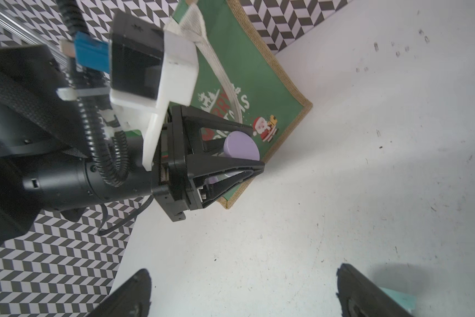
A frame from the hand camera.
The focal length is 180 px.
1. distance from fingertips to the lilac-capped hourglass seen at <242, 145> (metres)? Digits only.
0.131
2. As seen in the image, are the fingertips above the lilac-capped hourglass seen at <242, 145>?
no
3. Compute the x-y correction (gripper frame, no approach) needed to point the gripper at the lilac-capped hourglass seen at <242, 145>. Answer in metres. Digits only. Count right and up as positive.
(0.008, 0.022)
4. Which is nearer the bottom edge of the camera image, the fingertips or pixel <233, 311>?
pixel <233, 311>
